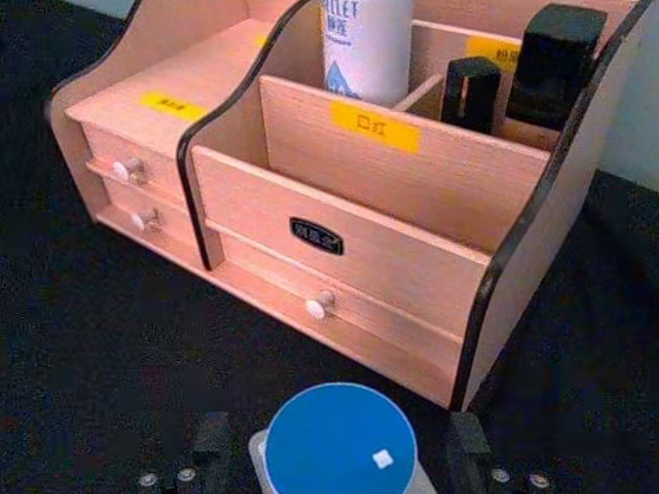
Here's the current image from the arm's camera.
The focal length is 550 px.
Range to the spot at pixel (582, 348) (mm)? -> 281 millimetres
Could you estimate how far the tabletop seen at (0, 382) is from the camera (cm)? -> 28.2 centimetres
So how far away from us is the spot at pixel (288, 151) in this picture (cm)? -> 31.8 centimetres
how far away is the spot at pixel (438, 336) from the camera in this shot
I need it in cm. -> 25.0 centimetres
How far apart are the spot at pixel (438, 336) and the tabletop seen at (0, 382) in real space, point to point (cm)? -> 22.9 centimetres
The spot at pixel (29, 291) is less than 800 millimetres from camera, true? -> yes
